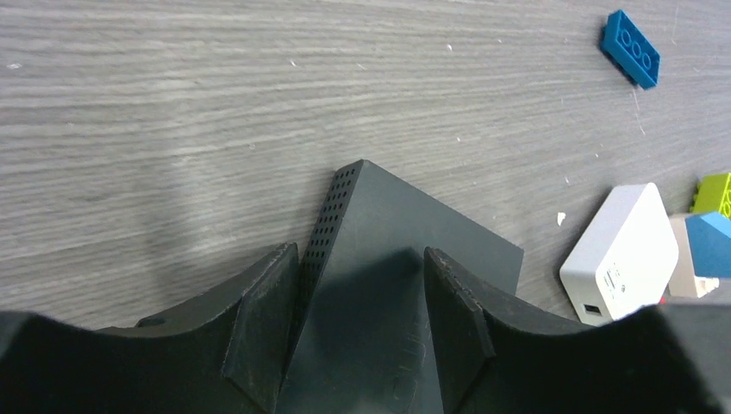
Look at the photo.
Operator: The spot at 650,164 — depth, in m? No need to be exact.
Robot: Roughly 0.31 meters from the viewpoint.
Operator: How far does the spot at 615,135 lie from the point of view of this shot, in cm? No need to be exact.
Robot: It's about 29 centimeters away.
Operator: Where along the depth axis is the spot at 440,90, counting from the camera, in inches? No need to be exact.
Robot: It's roughly 8 inches from the lens.
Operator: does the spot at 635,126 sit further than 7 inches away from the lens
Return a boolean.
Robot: True
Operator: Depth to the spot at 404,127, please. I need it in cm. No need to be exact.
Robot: Roughly 19 centimeters.
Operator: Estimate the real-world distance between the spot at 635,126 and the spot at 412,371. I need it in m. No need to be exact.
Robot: Around 0.29 meters, point to point.
